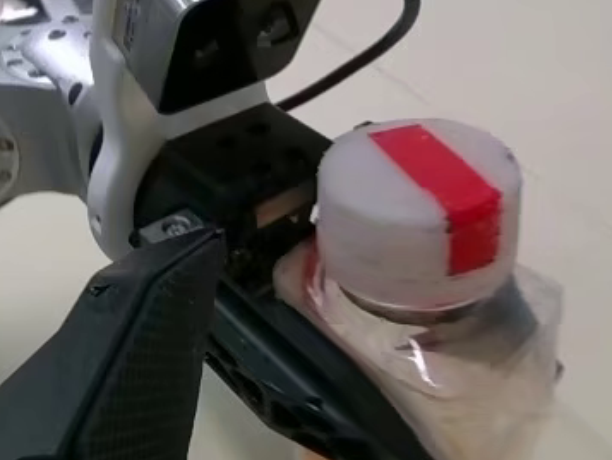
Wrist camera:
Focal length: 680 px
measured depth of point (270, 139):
18.6 cm
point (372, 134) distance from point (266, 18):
4.8 cm
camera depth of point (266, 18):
15.4 cm
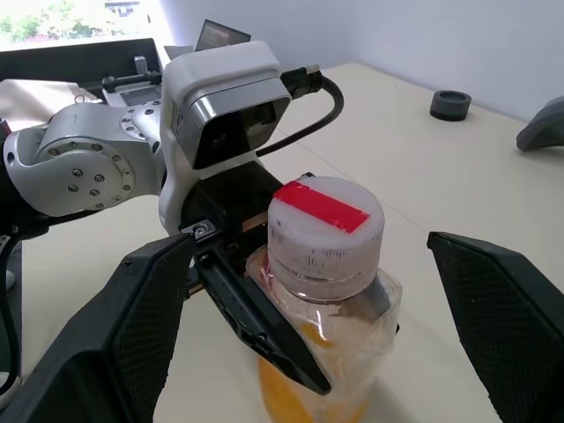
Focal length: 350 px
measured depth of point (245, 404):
23.7 cm
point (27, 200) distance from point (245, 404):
19.6 cm
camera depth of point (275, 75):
14.1 cm
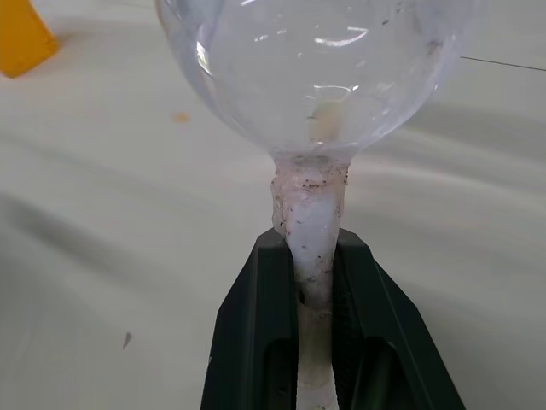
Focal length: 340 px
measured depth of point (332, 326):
7.5 cm
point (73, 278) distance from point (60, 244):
2.3 cm
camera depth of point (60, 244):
17.2 cm
